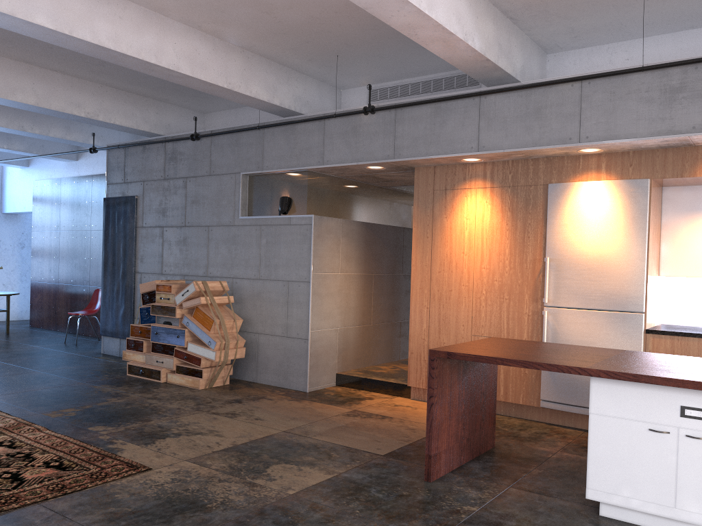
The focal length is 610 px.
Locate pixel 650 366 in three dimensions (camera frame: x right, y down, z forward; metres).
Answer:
(1.76, 0.58, 3.90)

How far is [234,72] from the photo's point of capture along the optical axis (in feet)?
22.3

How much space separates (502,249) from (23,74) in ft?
20.7

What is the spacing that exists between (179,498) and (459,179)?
4360 mm

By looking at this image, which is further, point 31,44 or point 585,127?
point 31,44

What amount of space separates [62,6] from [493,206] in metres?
4.44

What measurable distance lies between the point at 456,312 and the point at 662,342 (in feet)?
6.93

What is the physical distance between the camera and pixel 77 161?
12.1 meters

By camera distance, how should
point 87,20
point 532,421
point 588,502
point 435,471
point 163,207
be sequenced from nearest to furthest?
point 588,502 → point 435,471 → point 87,20 → point 532,421 → point 163,207

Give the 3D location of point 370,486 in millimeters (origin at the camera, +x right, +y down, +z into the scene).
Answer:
(-43, 1480, 4266)

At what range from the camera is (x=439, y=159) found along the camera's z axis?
6.52 m

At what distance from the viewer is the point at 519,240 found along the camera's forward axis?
6.34 m

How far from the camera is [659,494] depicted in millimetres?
3637

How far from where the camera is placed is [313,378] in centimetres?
742

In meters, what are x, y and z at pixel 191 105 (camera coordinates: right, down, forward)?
(-2.89, -2.67, 9.46)

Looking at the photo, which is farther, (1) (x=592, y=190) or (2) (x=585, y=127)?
(1) (x=592, y=190)

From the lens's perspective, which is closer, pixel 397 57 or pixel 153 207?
pixel 397 57

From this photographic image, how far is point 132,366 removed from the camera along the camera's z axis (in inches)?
314

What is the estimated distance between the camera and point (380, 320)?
857 cm

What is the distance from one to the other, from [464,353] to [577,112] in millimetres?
2682

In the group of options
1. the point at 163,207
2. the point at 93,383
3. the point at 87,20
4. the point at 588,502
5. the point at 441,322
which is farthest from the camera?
the point at 163,207

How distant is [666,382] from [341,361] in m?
4.88

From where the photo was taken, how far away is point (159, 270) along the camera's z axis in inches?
353
